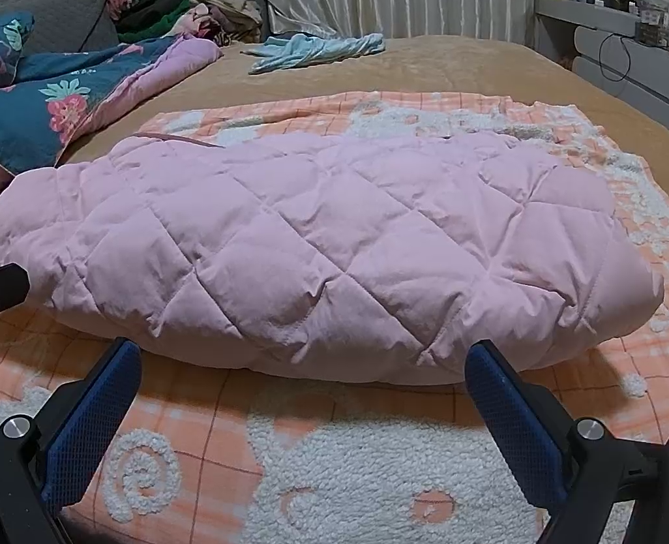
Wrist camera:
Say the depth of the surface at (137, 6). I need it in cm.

172 cm

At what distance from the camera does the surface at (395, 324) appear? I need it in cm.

24 cm

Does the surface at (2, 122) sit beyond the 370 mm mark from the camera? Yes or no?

yes

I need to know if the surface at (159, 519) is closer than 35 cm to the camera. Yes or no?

yes

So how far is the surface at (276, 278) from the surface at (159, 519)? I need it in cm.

20 cm

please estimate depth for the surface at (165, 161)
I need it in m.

0.40 m

